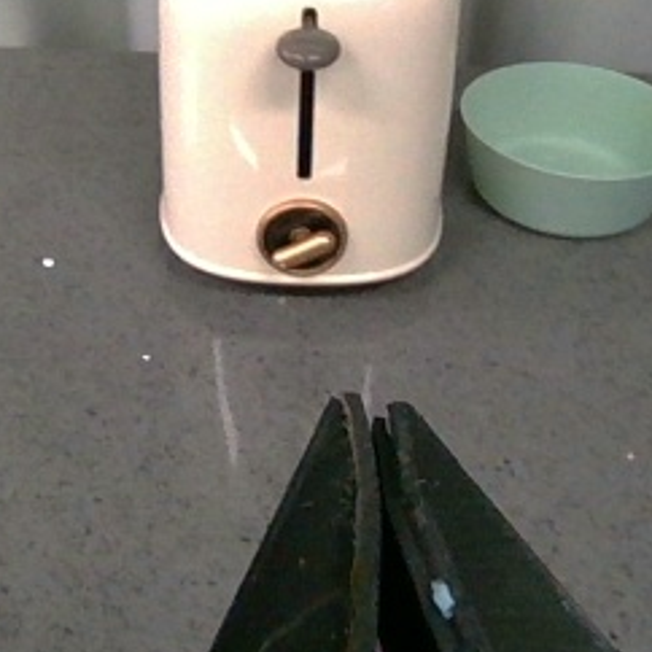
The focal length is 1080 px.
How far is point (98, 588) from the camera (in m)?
0.367
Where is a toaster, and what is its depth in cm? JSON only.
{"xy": [305, 33], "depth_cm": 40.4}
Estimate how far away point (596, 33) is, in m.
0.688
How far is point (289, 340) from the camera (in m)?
0.478
